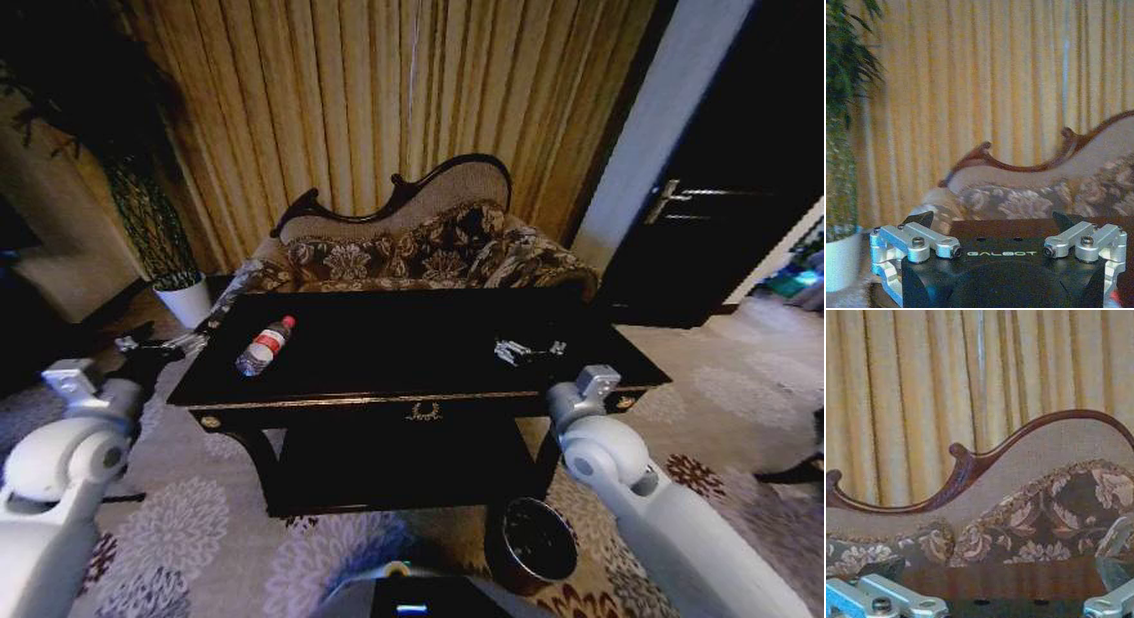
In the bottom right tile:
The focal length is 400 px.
How far from the camera would you say point (x=1131, y=536) is? Answer in a sentence. Point (x=1131, y=536) is at a depth of 118 cm.
Where along the depth axis is point (x=1120, y=521), counting from the camera? Answer in a sentence. The depth of point (x=1120, y=521) is 129 cm.
How far is point (x=1083, y=342) from where the picture was taken? Answer in a sentence. The estimated depth of point (x=1083, y=342) from the camera is 229 cm.
Let me know the depth of point (x=1082, y=318). Answer in a sentence. From the viewpoint of this photo, point (x=1082, y=318) is 228 cm away.
